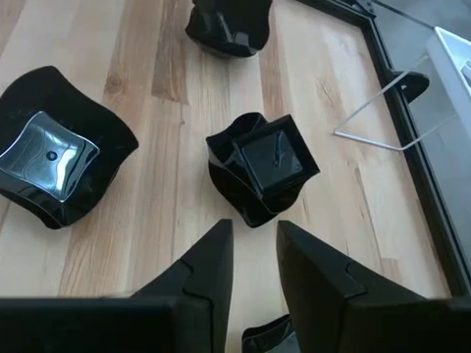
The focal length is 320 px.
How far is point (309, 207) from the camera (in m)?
0.338
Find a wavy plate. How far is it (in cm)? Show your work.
Pixel: (43, 167)
Edge pixels: (4, 195), (82, 94)
Size in the image = sqrt((82 - 4)**2 + (195 - 94)**2) = 128 px
True size ~ 8.6 cm
Distance from the camera = focal length * true size / size in the image = 320 * 8.6 / 128 = 21.5 cm
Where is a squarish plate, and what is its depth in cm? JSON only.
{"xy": [264, 175], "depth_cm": 29.6}
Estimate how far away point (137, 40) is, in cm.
34.8
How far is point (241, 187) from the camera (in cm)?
27.2
